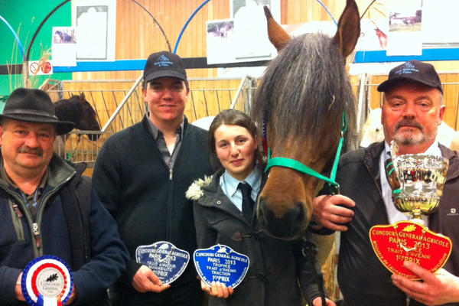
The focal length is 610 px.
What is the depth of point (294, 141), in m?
1.969
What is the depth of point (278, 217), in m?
1.857
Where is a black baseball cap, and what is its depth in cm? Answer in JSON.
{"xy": [412, 75], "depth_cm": 196.0}
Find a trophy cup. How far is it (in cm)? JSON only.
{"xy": [412, 202], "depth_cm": 175.2}
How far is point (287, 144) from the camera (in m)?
1.972
